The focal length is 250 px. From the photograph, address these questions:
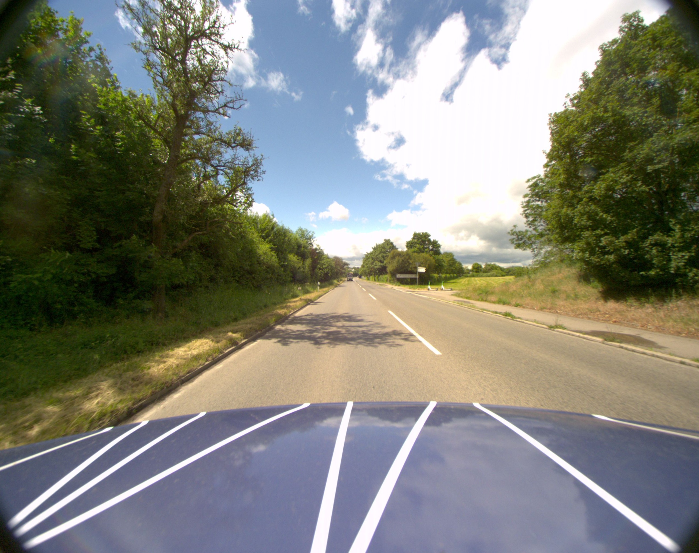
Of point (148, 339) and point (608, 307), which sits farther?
point (608, 307)

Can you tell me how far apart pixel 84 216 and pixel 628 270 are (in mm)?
16879

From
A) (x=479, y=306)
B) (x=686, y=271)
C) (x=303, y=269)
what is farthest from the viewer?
(x=303, y=269)

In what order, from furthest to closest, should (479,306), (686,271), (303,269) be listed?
(303,269) → (479,306) → (686,271)

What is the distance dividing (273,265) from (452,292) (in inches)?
678

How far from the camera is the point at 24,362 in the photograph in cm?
444

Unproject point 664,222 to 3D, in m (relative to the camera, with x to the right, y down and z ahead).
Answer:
(10.59, -1.90, 8.29)

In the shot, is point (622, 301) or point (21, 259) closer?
point (21, 259)

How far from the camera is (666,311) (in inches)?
290

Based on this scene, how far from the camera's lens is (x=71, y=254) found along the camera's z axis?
23.0 ft

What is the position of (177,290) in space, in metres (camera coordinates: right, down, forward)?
(-7.16, 0.46, 10.16)

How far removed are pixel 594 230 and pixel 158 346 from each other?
51.2 feet

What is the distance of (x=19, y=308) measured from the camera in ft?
17.8

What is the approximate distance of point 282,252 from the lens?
2511 centimetres

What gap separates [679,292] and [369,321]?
986cm

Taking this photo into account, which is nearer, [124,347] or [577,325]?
[124,347]

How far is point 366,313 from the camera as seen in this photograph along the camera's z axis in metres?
11.4

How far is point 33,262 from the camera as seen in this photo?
5.96 metres

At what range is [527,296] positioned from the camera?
12626mm

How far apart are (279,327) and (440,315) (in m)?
6.67

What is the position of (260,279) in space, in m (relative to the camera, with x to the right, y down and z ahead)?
(-6.81, 0.01, 18.46)

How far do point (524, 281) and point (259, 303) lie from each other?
16498mm

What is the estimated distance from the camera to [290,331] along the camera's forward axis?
779cm
